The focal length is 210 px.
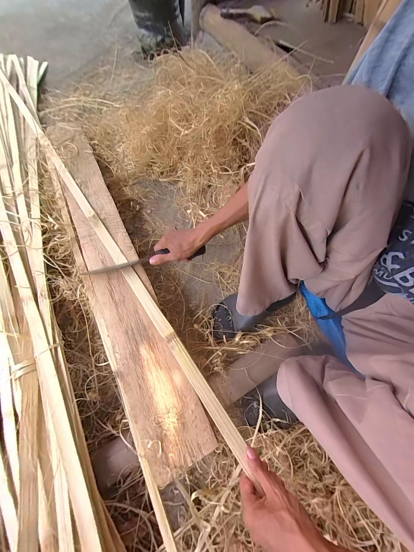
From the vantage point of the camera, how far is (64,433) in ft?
1.327

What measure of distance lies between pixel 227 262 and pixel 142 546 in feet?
2.122

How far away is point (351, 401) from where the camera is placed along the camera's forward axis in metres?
0.239

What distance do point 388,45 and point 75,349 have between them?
2.373 feet

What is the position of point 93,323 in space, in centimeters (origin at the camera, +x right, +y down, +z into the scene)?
(-29.7, 12.3, 55.0)

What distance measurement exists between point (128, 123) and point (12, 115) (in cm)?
55.3

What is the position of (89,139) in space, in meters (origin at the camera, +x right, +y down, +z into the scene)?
(-0.413, -0.479, 0.739)

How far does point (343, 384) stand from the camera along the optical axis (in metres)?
0.273

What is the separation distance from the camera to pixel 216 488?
428mm

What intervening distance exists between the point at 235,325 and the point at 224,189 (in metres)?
0.413

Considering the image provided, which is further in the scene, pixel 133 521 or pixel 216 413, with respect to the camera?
pixel 133 521

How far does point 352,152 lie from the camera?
0.459 ft

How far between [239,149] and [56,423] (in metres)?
0.861

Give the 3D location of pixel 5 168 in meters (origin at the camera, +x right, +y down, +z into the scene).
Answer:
(-0.636, -0.338, 0.666)

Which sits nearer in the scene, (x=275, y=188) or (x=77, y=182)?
(x=275, y=188)

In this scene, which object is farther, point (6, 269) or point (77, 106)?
point (77, 106)

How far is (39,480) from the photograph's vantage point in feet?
1.236

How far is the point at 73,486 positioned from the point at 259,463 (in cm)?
32.8

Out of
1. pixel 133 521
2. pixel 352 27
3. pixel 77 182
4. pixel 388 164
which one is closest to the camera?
pixel 388 164

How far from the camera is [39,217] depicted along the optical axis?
594 millimetres

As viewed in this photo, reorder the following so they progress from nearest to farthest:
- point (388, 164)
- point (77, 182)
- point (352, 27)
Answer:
point (388, 164)
point (77, 182)
point (352, 27)

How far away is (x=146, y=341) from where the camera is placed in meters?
0.458

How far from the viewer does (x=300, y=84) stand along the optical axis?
616mm
